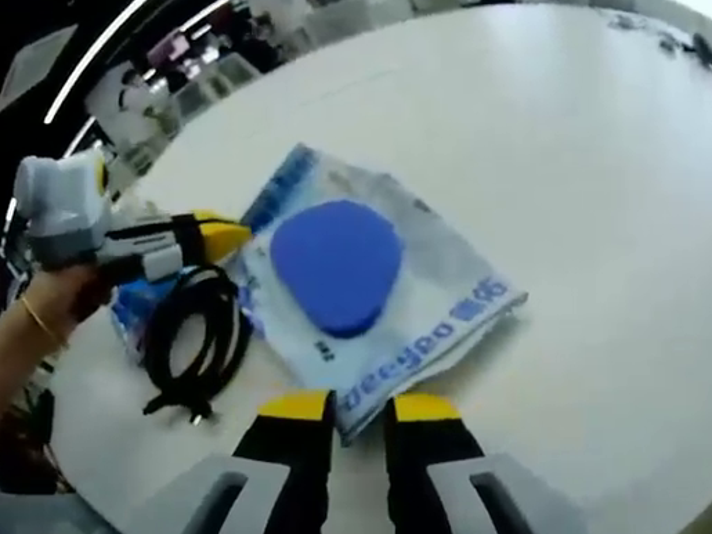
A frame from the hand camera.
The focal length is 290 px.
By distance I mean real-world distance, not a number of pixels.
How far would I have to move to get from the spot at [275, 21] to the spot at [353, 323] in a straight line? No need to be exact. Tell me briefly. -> About 260 centimeters.
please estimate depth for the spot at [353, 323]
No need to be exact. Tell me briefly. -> Roughly 15 centimeters from the viewpoint.
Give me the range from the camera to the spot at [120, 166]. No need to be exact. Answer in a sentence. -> I'd estimate 281 centimeters.
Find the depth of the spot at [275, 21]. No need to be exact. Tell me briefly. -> Looks like 167 centimeters.
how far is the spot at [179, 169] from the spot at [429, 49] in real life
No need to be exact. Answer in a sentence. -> That's roughly 56 centimeters.
